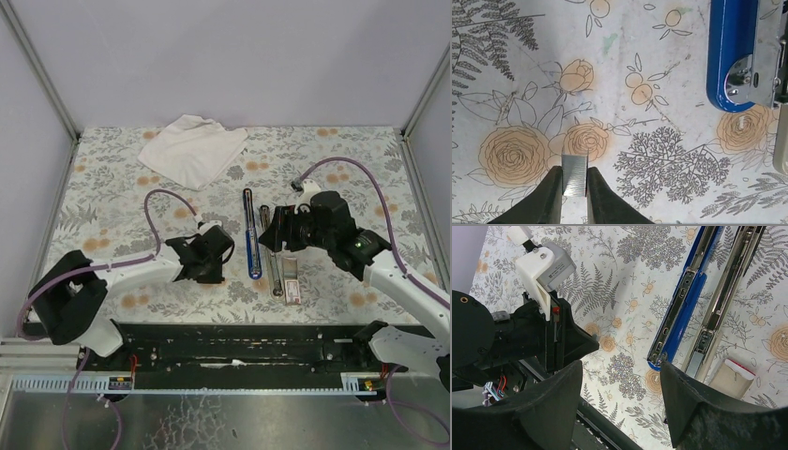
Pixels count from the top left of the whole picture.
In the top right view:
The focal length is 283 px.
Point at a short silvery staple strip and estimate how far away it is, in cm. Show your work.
Position in the image: (576, 163)
Endpoints: (574, 154), (574, 196)
Size in pixels = 196 - 154 = 42 px
Real size ~ 2.2 cm
Distance = focal length * real size / size in pixels = 283 * 2.2 / 42 = 14.8 cm
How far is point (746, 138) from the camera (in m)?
0.188
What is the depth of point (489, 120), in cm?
14.9
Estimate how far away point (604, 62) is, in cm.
14.7
